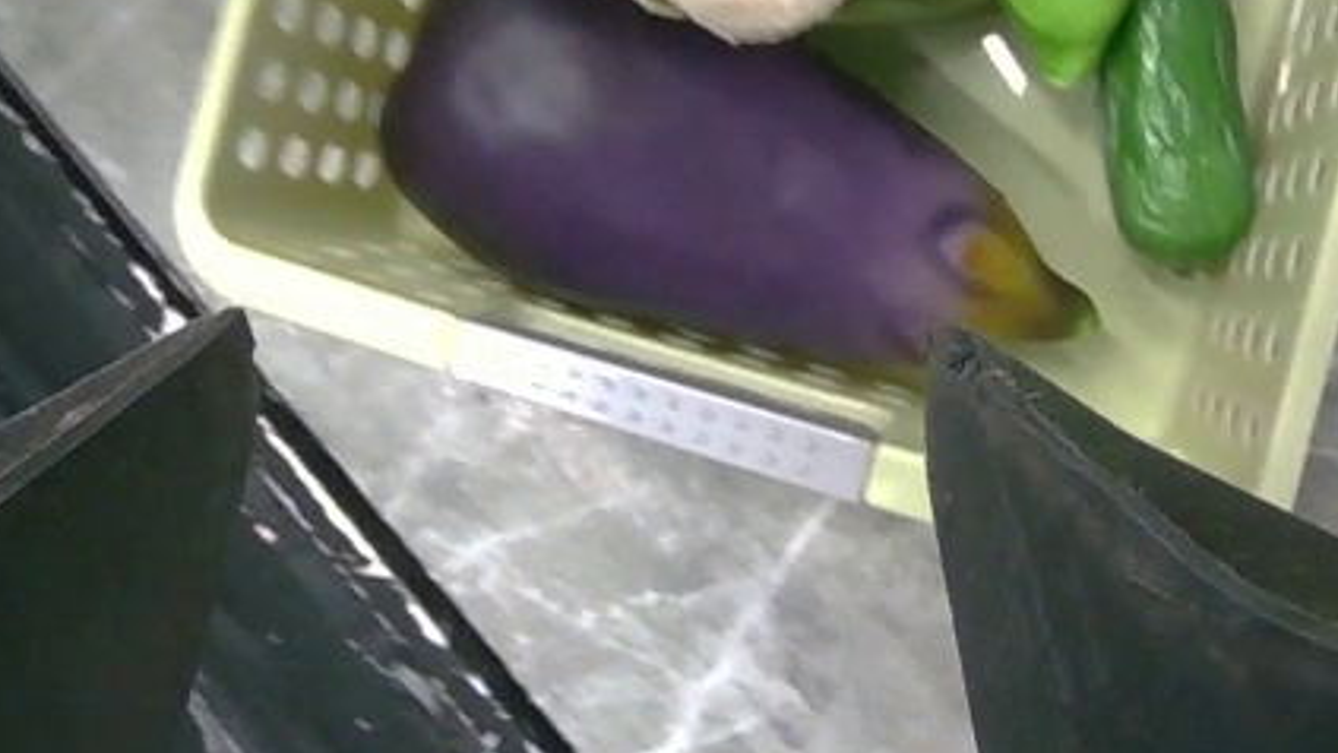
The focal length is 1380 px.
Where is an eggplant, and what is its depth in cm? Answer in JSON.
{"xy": [678, 175], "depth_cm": 26.4}
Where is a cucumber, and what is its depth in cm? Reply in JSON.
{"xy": [1181, 153], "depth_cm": 27.0}
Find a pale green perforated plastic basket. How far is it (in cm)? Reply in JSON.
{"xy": [314, 248], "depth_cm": 29.3}
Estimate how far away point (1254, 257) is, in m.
0.264
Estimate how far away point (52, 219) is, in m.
0.377
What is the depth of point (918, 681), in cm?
31.0
